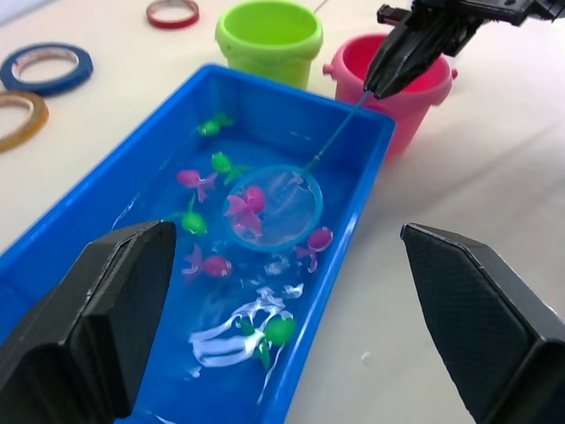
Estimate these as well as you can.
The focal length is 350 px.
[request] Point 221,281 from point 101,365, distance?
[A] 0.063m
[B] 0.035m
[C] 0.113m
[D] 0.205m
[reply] [D]
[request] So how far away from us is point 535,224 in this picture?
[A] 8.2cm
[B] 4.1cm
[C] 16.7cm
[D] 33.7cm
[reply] [D]
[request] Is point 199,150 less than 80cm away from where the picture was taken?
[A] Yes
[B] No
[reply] [A]
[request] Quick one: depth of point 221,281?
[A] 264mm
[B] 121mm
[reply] [A]
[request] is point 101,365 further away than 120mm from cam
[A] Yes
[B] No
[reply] [B]
